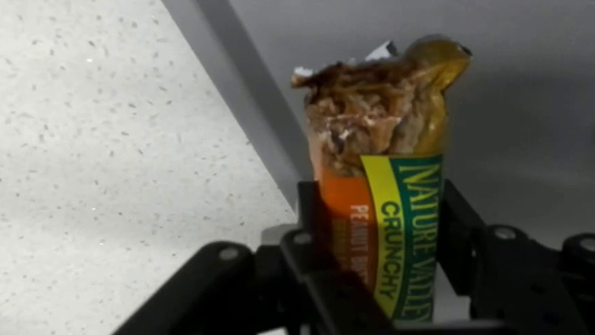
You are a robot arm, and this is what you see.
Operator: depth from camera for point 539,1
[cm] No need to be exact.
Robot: About 20 centimeters
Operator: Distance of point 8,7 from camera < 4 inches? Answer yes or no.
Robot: No
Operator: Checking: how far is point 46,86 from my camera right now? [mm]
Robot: About 228 millimeters
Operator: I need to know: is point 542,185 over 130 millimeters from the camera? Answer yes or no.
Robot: Yes
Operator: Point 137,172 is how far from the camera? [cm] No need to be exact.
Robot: About 25 centimeters
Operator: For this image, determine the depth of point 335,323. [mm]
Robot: About 88 millimeters
